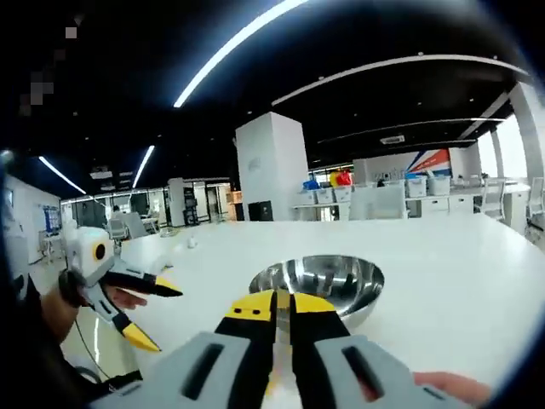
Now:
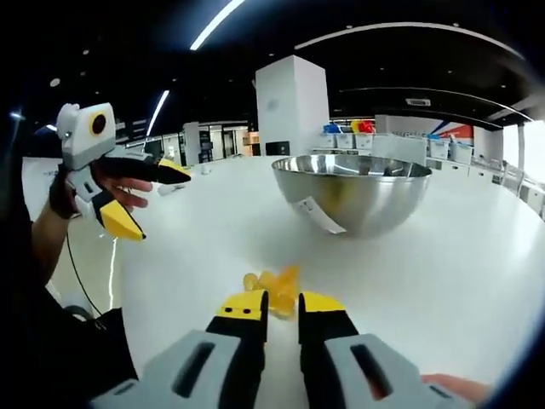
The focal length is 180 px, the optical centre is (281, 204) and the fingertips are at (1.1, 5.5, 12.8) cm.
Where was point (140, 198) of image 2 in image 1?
[140, 299]
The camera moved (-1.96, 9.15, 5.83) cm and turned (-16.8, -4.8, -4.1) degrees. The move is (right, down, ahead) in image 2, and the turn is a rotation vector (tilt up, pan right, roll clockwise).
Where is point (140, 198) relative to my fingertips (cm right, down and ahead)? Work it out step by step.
Same point in image 1: (140, 299)
Lens distortion: too large to triangulate
Depth by eye: about 21.3 cm
Right of the camera: about -21.6 cm
Down from the camera: about -0.9 cm
From the fingertips = (right, down, depth) - fingertips = (-21.6, -0.9, 21.3) - (1.1, 5.5, 12.8) = (-22.7, -6.4, 8.5) cm
Would closing now pinch that exact spot? no
